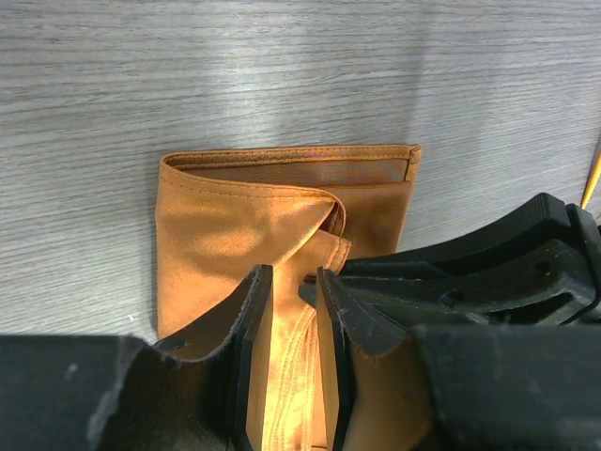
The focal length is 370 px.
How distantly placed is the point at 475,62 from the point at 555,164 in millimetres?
153

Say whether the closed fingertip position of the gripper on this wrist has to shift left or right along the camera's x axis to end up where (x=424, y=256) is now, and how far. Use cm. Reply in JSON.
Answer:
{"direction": "right", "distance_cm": 6.3}

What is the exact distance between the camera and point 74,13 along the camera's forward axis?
0.118 m

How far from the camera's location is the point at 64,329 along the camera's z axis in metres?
0.166

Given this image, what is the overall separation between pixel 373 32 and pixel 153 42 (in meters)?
0.098

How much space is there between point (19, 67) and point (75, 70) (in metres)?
0.016

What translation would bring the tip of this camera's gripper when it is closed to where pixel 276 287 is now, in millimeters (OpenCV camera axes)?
(-9, 12, 40)

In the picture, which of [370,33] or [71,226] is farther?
[370,33]

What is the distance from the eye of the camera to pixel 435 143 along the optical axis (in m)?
0.225

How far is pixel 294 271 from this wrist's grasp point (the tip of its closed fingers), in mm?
37

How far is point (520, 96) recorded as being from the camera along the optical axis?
0.796ft

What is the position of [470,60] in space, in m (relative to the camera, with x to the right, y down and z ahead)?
(0.096, -0.095, 0.207)

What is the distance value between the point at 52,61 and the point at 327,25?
0.349 ft

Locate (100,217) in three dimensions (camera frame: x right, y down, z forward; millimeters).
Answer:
(-83, -4, 151)

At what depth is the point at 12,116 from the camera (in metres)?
0.122

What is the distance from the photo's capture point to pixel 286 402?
23.6cm

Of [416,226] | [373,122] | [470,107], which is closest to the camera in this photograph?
[373,122]

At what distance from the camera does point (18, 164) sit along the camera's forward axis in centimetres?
12.9

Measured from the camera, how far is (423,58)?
0.627 feet

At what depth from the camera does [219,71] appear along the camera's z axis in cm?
14.7

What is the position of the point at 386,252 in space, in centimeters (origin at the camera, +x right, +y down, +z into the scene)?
(5.3, 1.5, 23.0)

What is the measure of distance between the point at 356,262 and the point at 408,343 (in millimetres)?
150

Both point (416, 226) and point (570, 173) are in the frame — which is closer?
point (416, 226)

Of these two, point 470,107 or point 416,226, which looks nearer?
point 470,107

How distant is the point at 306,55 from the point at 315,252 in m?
0.089

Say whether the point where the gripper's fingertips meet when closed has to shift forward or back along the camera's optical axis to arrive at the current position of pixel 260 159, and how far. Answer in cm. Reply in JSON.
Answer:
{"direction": "forward", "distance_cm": 2.3}

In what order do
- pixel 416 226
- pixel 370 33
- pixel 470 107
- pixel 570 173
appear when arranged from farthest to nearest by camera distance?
pixel 570 173, pixel 416 226, pixel 470 107, pixel 370 33
